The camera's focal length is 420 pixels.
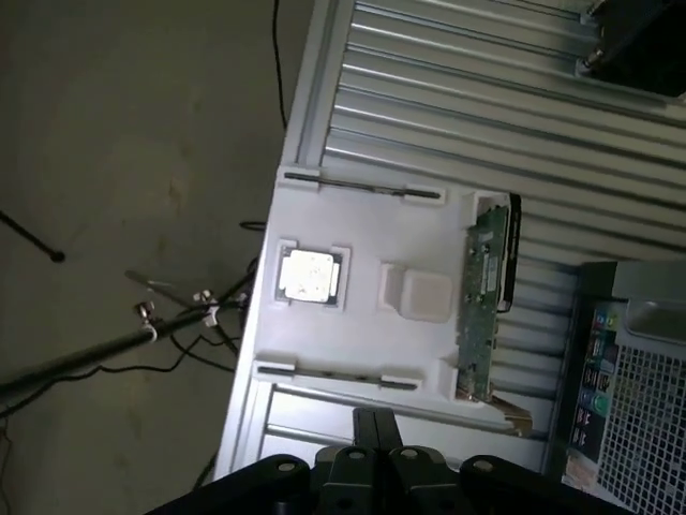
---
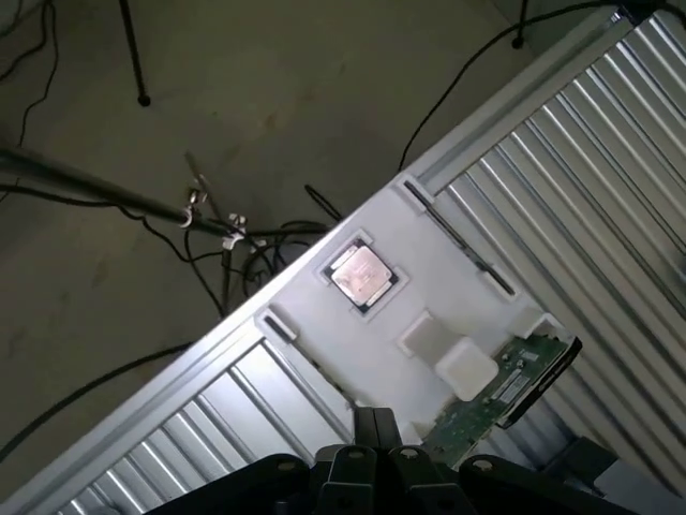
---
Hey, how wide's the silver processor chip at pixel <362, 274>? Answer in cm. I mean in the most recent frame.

roughly 5.3 centimetres

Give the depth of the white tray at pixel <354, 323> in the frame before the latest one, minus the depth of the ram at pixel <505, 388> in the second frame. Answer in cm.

5.4 centimetres

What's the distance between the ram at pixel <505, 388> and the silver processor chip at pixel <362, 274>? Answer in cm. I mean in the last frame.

roughly 14.6 centimetres

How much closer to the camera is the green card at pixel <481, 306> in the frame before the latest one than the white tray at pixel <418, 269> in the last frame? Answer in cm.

5.3 centimetres

